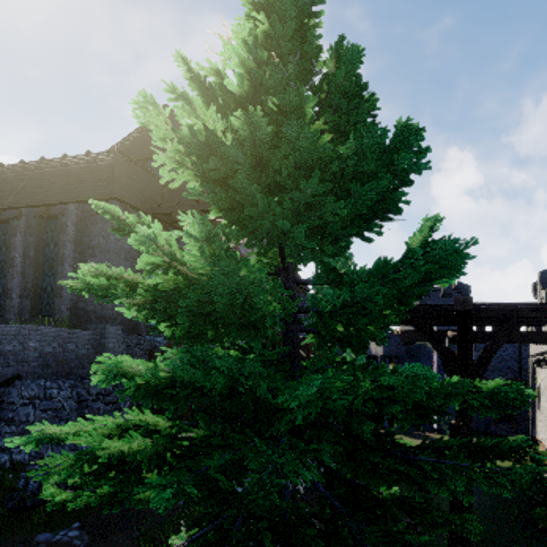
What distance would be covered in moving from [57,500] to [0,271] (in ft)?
75.2

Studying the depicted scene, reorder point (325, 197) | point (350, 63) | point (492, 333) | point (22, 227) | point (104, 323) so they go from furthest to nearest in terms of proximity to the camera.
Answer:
point (22, 227) → point (104, 323) → point (492, 333) → point (350, 63) → point (325, 197)

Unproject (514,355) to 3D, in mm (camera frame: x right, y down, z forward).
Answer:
(29462, 10047, 59325)

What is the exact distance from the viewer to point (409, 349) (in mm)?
59332

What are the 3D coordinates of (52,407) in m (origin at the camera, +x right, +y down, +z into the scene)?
(-7.48, 4.61, 17.16)

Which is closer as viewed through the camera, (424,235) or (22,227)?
(424,235)

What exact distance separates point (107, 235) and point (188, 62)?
18.8 m

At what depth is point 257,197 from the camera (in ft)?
14.8

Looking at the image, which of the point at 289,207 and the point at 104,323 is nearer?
the point at 289,207

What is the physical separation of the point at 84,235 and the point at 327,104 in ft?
67.1

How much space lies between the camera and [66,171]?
26260 mm

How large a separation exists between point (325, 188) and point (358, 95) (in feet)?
6.41

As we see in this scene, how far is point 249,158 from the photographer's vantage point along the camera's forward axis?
448 centimetres

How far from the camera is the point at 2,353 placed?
18.4 m

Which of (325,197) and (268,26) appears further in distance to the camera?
(268,26)

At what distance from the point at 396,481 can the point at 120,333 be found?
60.8ft

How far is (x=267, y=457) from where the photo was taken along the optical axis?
3.69 meters

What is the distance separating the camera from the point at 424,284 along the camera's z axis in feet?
16.3

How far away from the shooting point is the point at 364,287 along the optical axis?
485 centimetres

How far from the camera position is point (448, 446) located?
5.00m

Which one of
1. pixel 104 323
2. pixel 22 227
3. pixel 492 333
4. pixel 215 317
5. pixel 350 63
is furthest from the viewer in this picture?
pixel 22 227

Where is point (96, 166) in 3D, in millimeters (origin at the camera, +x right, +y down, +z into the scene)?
(-8491, -5054, 25700)

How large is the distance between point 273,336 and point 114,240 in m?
19.3
